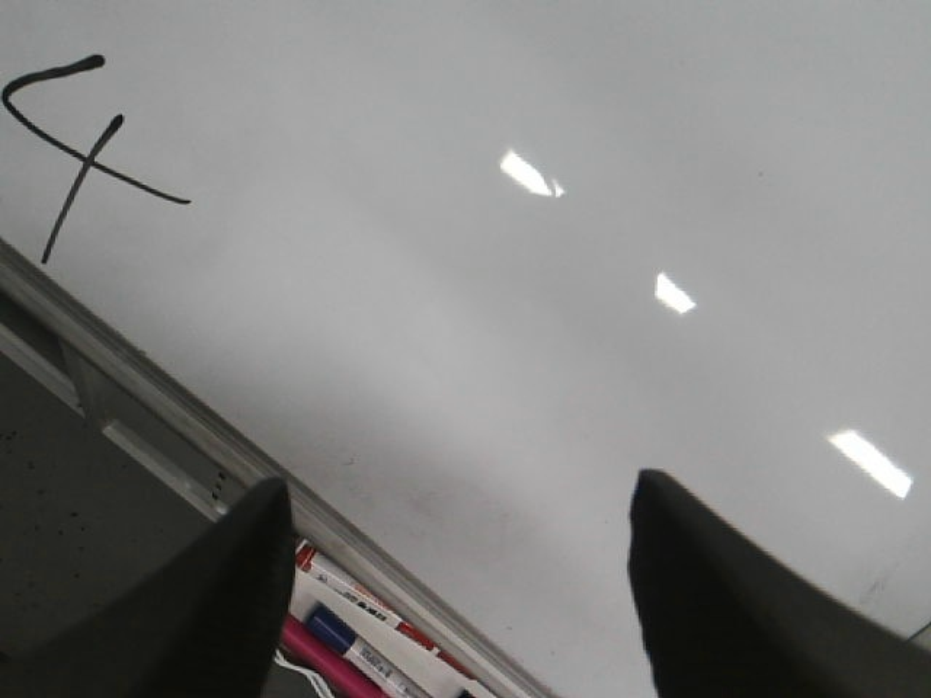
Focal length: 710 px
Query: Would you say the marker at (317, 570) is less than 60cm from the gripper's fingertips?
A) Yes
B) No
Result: A) Yes
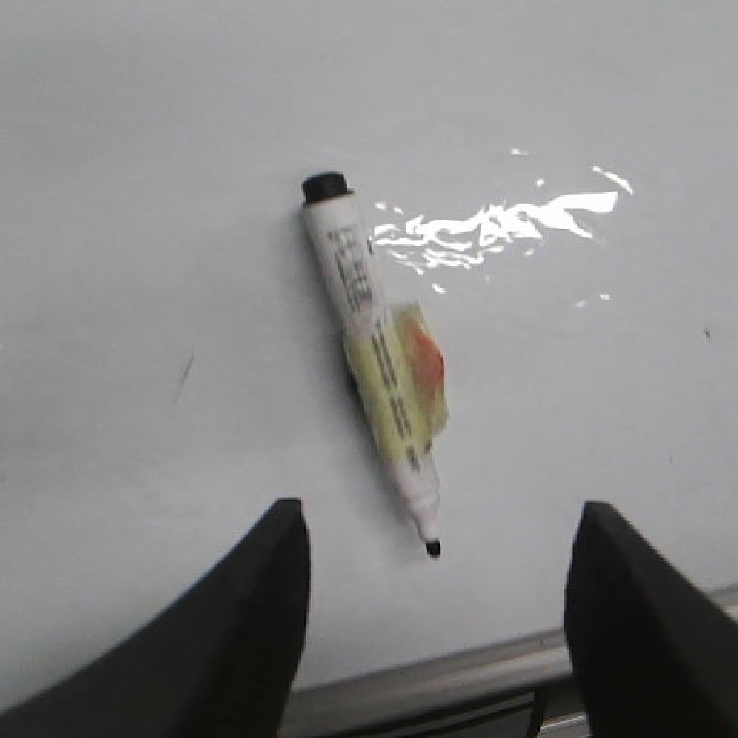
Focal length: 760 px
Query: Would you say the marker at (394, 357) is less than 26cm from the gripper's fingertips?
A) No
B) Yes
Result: B) Yes
